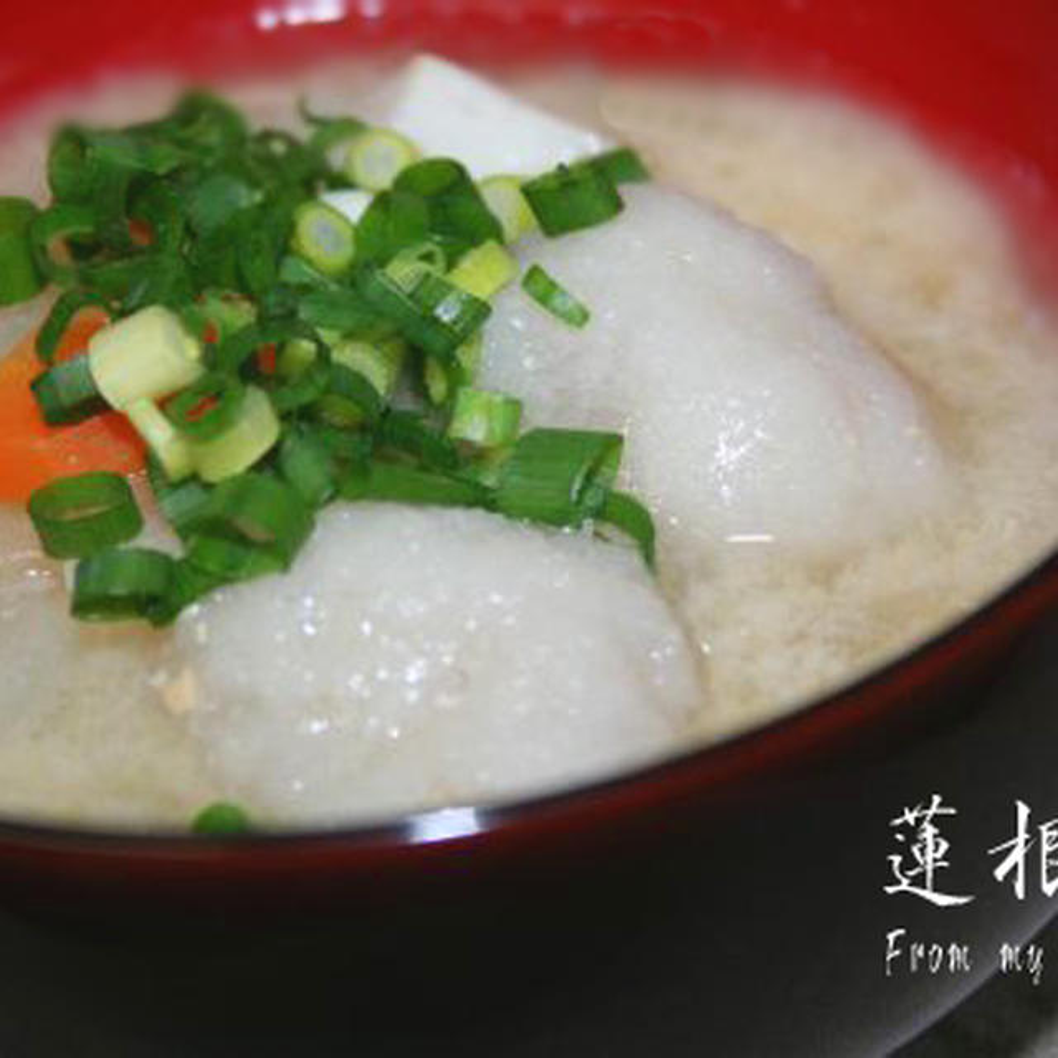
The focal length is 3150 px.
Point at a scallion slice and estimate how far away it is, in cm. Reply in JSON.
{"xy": [410, 486], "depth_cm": 27.8}
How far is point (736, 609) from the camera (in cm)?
28.9
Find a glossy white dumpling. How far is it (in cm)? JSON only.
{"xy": [432, 668], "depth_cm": 26.8}
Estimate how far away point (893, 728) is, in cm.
24.1
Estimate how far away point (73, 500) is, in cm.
28.0
